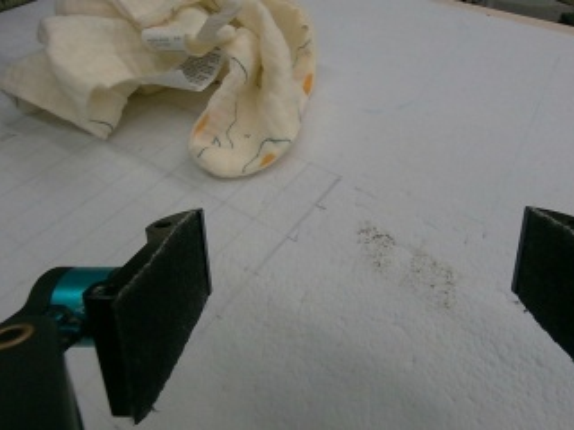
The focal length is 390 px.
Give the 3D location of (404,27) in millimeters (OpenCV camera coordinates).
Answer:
(101, -161, 325)

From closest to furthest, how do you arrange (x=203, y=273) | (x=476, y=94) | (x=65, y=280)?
(x=65, y=280) < (x=203, y=273) < (x=476, y=94)

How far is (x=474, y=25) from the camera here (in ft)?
1.062

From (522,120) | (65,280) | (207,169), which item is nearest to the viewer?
(65,280)

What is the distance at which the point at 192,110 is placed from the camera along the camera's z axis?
25.4cm

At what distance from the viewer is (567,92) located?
0.250m

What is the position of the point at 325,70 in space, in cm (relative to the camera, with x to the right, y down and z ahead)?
(2.8, -10.5, 28.1)

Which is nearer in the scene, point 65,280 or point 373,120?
point 65,280

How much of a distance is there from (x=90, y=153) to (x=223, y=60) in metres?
0.092

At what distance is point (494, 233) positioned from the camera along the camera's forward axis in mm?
174

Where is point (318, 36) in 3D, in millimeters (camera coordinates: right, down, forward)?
(26, -147, 318)

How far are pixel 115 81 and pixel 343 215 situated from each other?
0.454ft

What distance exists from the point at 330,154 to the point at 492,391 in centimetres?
13.8

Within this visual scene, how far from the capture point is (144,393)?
73 mm

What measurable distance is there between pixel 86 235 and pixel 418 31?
29.2 cm

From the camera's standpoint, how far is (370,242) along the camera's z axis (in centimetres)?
17.6

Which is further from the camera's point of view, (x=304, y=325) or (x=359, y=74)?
(x=359, y=74)

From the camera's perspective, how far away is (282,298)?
0.160m

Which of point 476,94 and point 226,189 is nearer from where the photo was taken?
point 226,189

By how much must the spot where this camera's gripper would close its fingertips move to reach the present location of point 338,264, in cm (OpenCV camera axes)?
(0.4, 1.5, 5.8)

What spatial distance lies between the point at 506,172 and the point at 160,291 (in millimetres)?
191

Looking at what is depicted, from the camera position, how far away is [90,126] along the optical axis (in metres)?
0.226

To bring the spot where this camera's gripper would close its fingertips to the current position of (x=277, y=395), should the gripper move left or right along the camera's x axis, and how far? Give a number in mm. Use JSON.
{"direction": "left", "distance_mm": 22}

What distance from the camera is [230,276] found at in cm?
16.9

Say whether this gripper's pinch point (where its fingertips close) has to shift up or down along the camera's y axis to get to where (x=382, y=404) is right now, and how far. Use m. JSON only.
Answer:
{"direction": "down", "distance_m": 0.058}

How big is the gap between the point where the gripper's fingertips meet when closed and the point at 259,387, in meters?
0.066

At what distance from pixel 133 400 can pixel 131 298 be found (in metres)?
0.018
